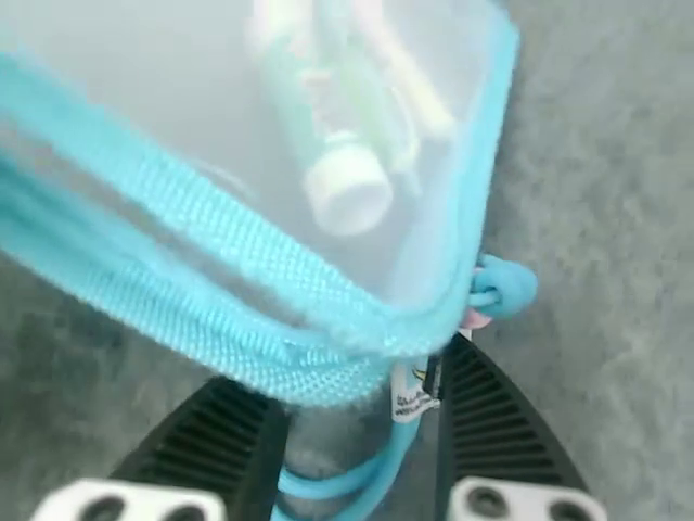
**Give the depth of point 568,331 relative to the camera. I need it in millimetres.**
193

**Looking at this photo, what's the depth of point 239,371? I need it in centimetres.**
10.2

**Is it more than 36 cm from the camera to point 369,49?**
No

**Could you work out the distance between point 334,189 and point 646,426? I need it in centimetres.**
14.7

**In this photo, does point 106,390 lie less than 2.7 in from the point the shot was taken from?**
No

